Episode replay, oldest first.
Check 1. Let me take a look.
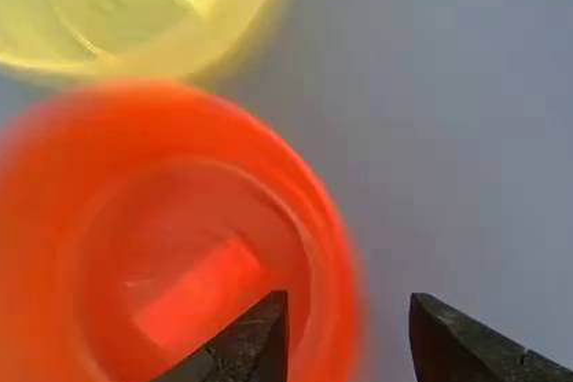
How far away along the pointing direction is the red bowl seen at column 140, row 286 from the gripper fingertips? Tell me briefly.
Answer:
Looks like 41 mm.
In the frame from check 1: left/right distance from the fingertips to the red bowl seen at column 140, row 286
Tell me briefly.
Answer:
About 68 mm to the left.
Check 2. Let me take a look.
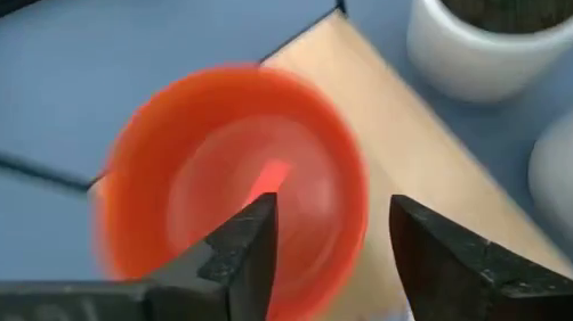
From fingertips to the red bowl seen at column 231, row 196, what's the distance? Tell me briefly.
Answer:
roughly 102 mm
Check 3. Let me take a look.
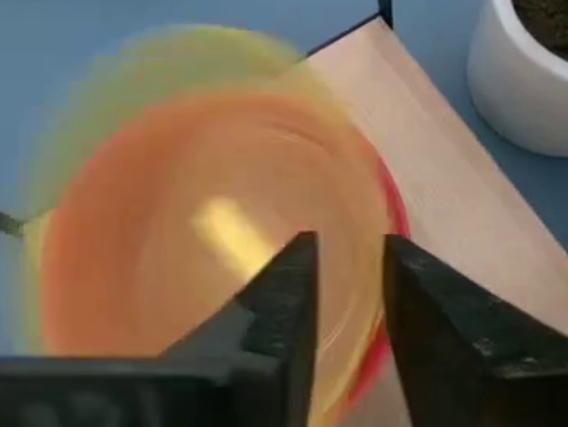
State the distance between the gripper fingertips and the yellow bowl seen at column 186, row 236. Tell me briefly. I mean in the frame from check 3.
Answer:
roughly 78 mm
